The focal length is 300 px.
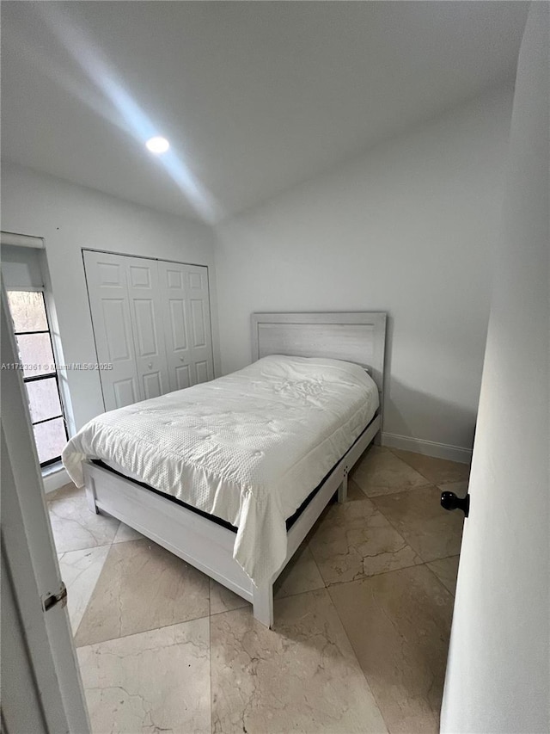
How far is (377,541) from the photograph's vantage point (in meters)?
1.74

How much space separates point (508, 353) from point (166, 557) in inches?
74.1

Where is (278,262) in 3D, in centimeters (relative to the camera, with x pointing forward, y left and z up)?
(317, -3, 112)

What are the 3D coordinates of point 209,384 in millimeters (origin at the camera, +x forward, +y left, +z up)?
(2625, 582, -152)

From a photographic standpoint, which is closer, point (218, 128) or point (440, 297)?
point (218, 128)

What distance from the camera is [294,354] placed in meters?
3.20

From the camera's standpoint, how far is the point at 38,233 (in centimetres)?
210

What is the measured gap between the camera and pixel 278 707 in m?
1.05

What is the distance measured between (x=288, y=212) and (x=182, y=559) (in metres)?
3.04

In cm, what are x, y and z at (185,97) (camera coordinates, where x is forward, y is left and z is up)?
(163, 49, 148)

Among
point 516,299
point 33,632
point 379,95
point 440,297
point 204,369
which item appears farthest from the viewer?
point 204,369

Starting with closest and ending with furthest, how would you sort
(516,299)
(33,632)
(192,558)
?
(33,632) < (516,299) < (192,558)

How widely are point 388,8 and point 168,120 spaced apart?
1.25m

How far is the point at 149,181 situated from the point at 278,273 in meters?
1.41

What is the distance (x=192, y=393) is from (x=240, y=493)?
1246 mm

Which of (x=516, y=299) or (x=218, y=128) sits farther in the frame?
(x=218, y=128)

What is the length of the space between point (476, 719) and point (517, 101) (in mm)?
1424

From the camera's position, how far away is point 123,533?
1.85m

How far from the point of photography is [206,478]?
130 centimetres

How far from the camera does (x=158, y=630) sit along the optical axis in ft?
4.29

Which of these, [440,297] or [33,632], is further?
[440,297]

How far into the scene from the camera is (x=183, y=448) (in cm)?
144

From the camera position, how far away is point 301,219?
2.96 metres
